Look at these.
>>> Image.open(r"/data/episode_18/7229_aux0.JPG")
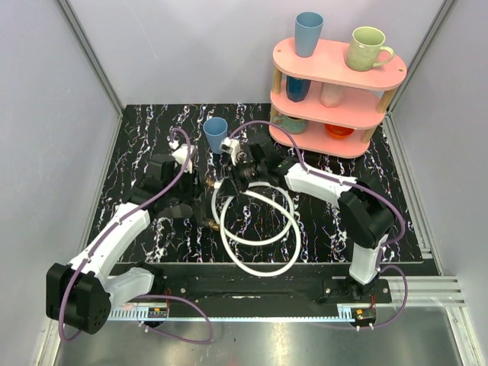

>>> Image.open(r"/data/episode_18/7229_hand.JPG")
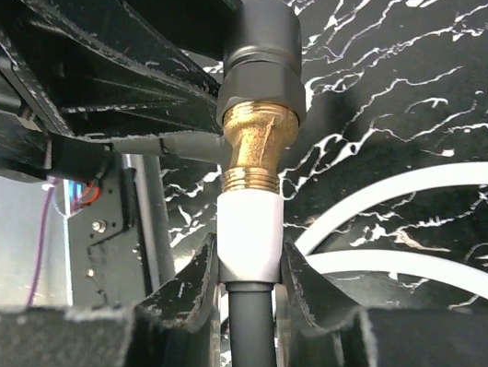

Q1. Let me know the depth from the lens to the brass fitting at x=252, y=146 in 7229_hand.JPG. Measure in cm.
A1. ~11.6 centimeters

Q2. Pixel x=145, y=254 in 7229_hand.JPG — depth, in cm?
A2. ~38.0 centimeters

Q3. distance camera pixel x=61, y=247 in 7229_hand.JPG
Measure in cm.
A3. ~46.1 centimeters

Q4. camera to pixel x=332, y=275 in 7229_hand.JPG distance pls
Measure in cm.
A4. ~26.5 centimeters

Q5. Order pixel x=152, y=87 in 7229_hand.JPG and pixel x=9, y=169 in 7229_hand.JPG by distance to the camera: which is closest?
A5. pixel x=152, y=87 in 7229_hand.JPG

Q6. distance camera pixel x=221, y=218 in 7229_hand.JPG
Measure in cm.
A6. ~11.9 centimeters

